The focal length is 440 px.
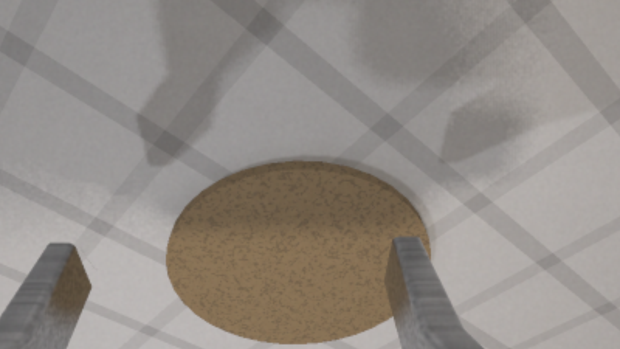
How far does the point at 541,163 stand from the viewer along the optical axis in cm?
12.7

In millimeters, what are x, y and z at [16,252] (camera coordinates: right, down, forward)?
(-97, 25, 137)

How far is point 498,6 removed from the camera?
0.326 ft

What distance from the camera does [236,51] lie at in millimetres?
101

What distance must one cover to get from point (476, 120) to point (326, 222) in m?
0.049

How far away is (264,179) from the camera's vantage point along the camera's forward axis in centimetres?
11.9

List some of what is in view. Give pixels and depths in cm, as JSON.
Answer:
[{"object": "coaster", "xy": [290, 252], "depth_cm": 13.8}]

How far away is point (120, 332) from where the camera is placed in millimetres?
168

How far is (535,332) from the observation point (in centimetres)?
18.1

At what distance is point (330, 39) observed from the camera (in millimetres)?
101

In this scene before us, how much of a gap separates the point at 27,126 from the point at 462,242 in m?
0.132

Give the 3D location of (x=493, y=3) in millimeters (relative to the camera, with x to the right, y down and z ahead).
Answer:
(39, -37, 99)

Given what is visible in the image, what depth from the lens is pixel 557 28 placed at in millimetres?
104

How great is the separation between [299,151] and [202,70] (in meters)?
0.034
